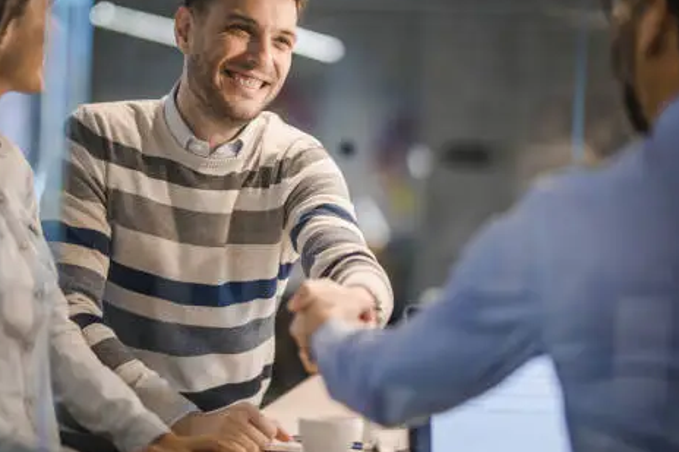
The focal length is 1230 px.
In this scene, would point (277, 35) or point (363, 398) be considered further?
point (277, 35)

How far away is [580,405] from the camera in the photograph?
1.36 meters

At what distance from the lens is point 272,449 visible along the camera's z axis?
1933 mm

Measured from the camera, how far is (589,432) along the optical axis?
136 centimetres

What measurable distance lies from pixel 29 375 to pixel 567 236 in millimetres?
846

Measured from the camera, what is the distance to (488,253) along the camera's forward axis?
1331mm

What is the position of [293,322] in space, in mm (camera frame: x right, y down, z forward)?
(-64, 135, 1717)

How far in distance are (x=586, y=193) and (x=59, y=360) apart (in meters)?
0.87

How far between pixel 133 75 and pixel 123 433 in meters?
0.54

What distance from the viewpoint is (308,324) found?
1.62 m

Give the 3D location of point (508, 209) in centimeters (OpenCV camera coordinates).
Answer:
(24, -2, 176)

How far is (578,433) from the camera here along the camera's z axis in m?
1.37

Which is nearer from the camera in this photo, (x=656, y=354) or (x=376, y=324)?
(x=656, y=354)

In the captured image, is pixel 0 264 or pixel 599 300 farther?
pixel 0 264

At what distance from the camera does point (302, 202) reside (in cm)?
192

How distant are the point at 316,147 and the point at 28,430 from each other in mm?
601

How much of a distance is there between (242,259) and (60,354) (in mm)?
308

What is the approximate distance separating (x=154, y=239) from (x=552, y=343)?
734 millimetres

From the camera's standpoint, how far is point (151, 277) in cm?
187

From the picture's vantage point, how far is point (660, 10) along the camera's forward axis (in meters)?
1.42

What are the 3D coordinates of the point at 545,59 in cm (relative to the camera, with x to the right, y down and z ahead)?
(30, -25, 184)
